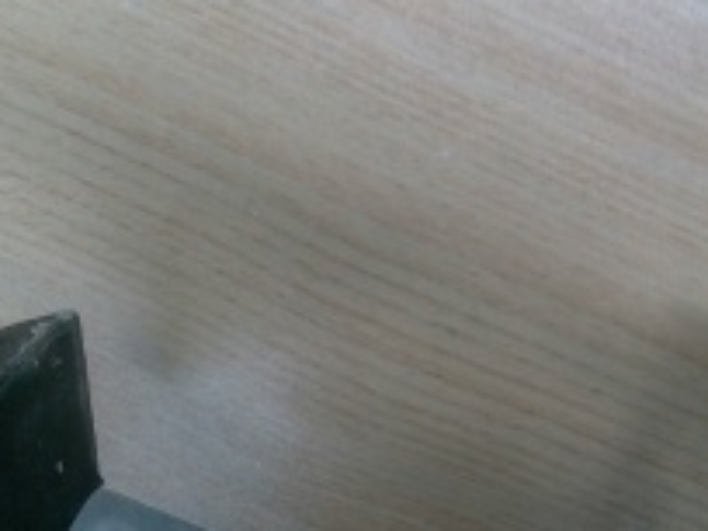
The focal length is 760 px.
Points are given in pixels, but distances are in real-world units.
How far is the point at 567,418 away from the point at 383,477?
29mm

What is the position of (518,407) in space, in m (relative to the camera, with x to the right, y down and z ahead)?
(0.024, 0.021, 0.109)

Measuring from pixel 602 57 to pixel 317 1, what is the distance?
0.125 ft

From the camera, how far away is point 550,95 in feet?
0.334

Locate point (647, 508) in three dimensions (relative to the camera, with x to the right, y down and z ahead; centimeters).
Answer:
(4.4, 3.7, 10.9)

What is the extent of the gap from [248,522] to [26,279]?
49 millimetres

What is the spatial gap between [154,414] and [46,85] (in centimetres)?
4.9

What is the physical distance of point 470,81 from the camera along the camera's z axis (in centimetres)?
10.2

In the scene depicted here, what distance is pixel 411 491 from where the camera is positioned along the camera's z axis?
0.112 metres

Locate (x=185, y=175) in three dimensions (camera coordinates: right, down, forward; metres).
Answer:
(-0.023, -0.012, 0.108)

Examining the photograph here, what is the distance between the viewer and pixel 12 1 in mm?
106

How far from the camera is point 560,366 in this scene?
0.107m

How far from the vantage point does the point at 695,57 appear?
0.326ft

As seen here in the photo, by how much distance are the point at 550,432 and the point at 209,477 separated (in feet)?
0.171

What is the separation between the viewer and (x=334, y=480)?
0.370 ft

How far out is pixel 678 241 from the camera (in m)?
0.103

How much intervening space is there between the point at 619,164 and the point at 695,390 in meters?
0.034

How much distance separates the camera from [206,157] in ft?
0.351
